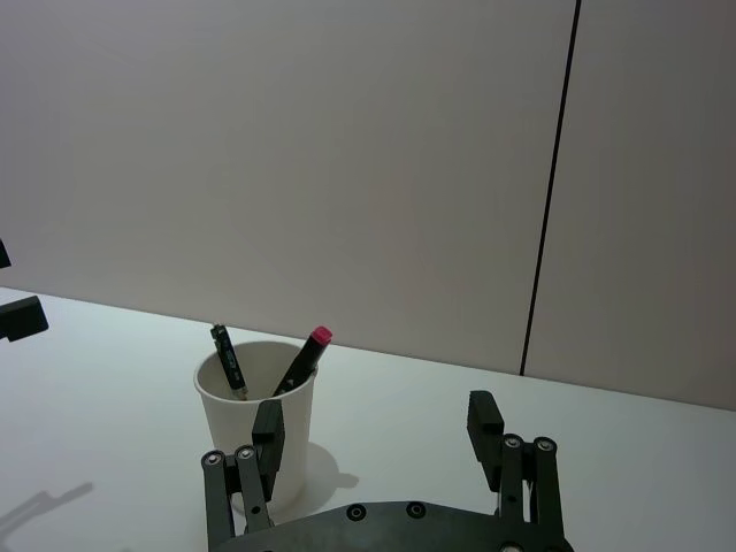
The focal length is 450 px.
- If you stretched a string from the spot at x=170, y=158 straight to the spot at x=430, y=285, how long would it be in m? Number only.
= 0.366
- Where along the depth axis is the spot at x=430, y=285, counting from the camera in m? Number only.
= 0.528
- If you measured from the camera, would the spot at x=457, y=230 or the spot at x=239, y=453 be closer?
= spot at x=239, y=453
